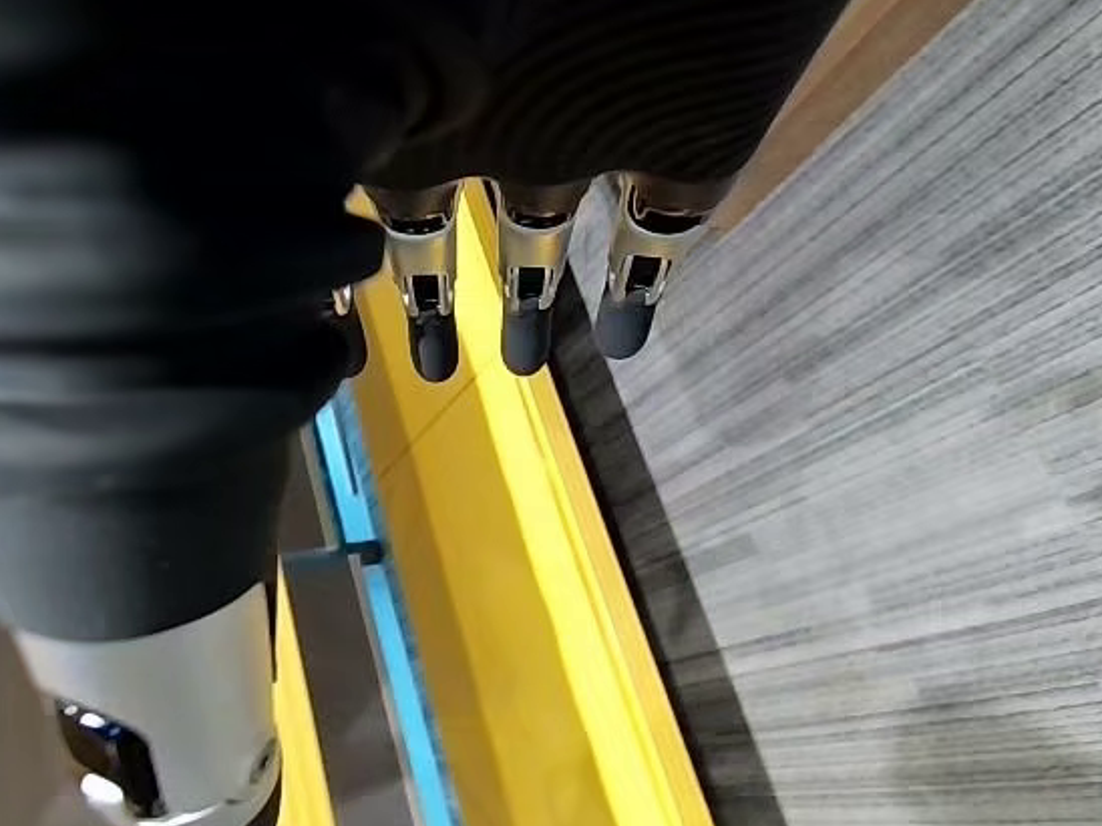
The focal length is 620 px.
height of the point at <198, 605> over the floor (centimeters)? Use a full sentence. Relative to the floor, the height of the point at <198, 605> is 62.7 cm.
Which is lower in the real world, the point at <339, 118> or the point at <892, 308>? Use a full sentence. The one that's lower is the point at <892, 308>.
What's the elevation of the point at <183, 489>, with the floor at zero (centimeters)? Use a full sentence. Relative to the floor, the height of the point at <183, 489> is 62.9 cm.
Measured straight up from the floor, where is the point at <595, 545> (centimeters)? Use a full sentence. Relative to the floor, the height of the point at <595, 545> is 17.4 cm.
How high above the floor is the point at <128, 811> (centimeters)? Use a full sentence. Measured up from the floor, the point at <128, 811> is at 63.4 cm.
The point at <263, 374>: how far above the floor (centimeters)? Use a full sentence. Relative to the floor, the height of the point at <263, 374> is 62.2 cm.
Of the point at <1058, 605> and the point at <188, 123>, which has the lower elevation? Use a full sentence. The one that's lower is the point at <1058, 605>.
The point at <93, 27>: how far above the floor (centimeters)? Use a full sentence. Measured up from the floor, the point at <93, 27> is at 63.4 cm.
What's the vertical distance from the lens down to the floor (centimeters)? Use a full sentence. The camera is 64.2 cm above the floor.
